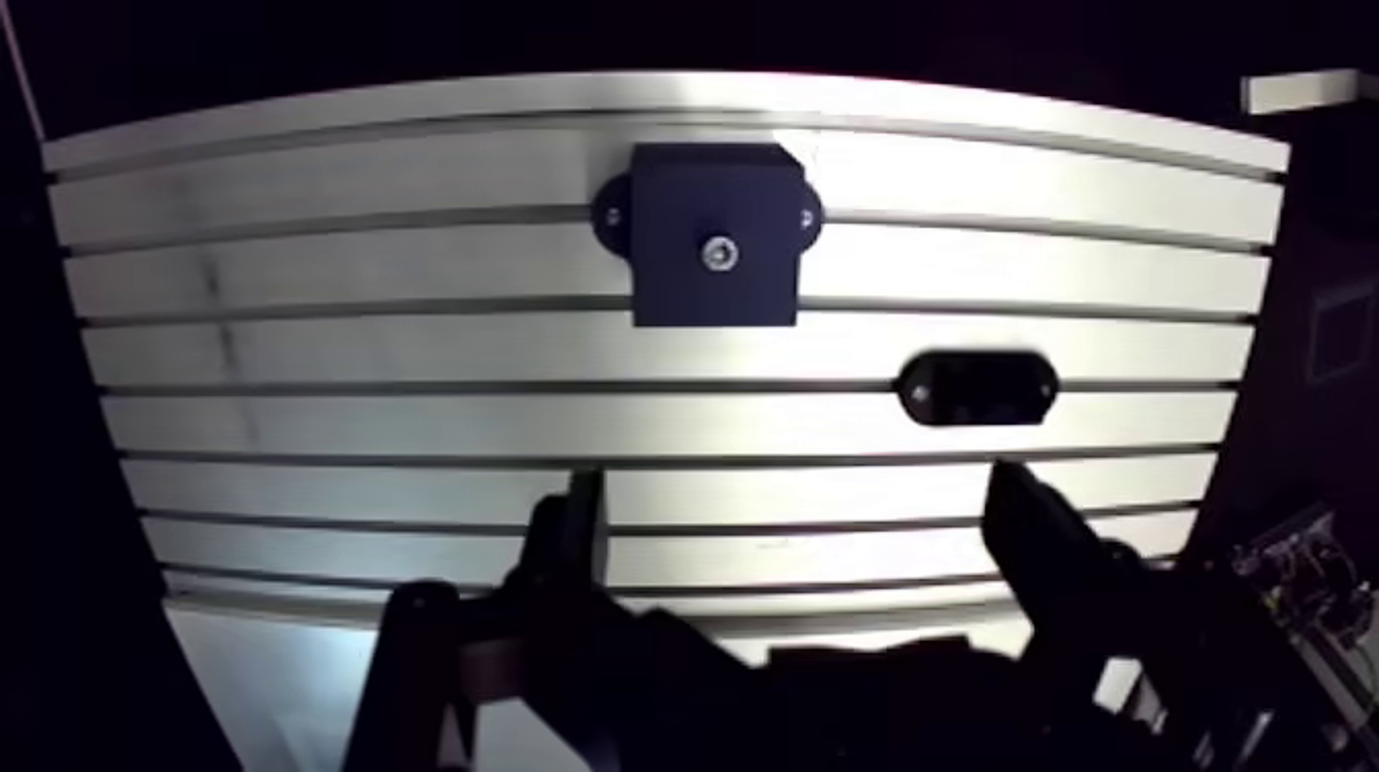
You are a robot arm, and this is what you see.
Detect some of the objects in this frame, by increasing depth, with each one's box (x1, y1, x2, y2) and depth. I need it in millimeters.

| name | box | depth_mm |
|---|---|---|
| dark blue block | [593, 144, 823, 326] | 327 |
| silver bolt | [702, 236, 741, 273] | 337 |
| black oval plastic part | [897, 351, 1059, 427] | 431 |

